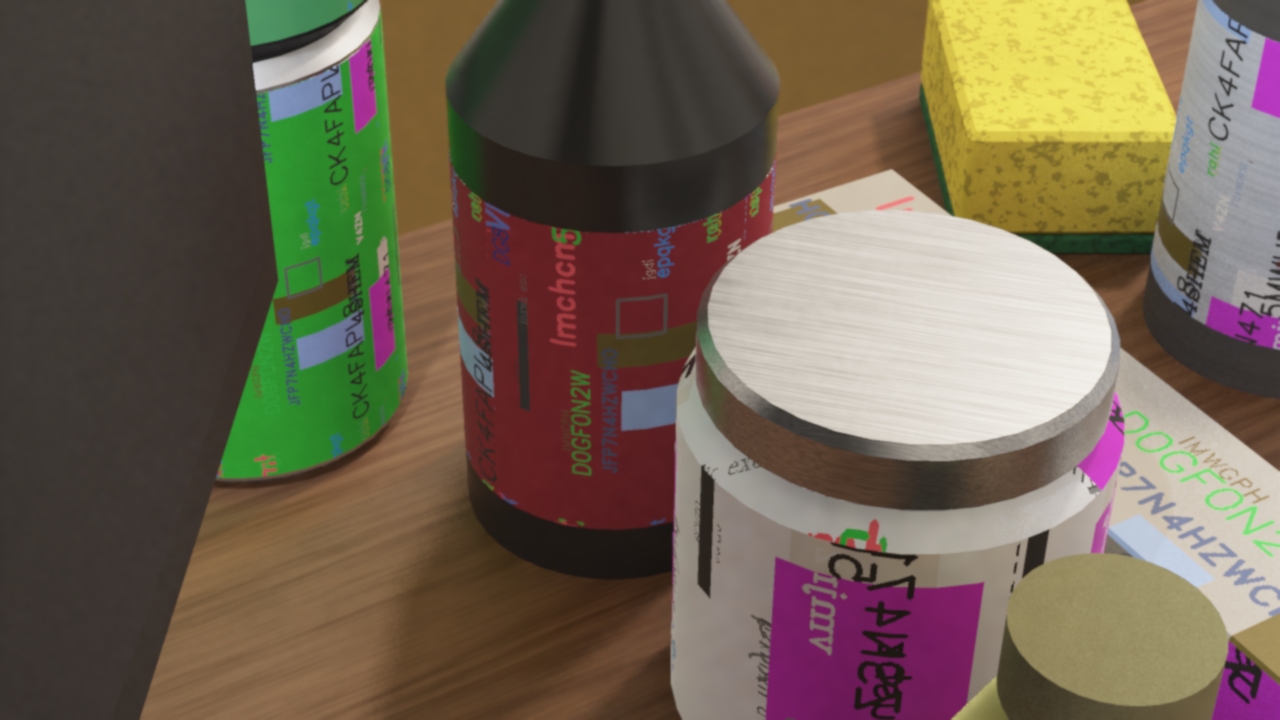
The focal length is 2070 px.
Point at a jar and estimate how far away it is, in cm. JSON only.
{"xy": [880, 464], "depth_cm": 35.0}
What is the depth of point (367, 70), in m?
0.448
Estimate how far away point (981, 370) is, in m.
0.365
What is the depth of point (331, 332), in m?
0.469
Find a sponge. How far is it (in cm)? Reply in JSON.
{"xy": [1047, 121], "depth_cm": 55.2}
